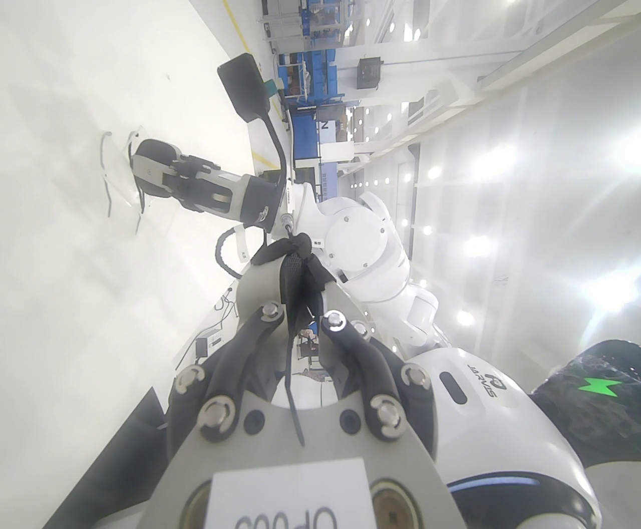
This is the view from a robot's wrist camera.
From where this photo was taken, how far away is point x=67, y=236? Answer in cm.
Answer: About 21 cm from the camera.
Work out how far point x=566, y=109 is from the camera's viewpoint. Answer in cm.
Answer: I'd estimate 307 cm.
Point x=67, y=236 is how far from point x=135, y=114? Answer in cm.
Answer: About 20 cm apart.
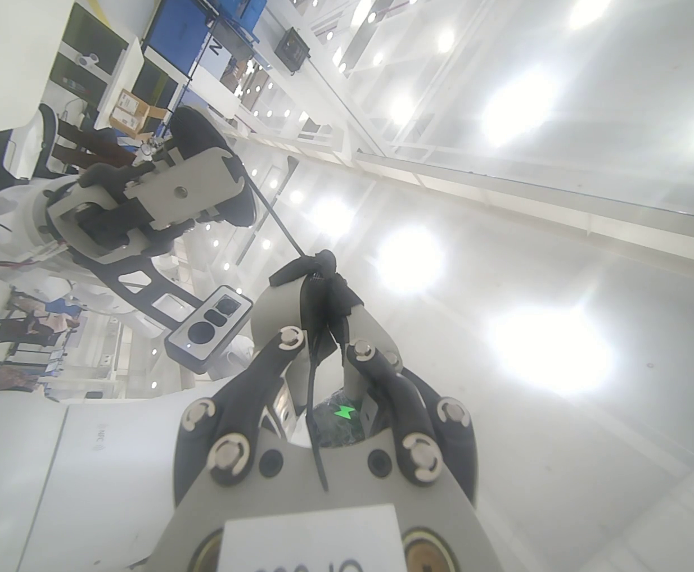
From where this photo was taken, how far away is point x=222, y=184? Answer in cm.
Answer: About 11 cm from the camera.
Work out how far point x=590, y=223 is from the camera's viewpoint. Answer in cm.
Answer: I'd estimate 285 cm.
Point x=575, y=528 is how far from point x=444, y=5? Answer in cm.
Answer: About 695 cm apart.
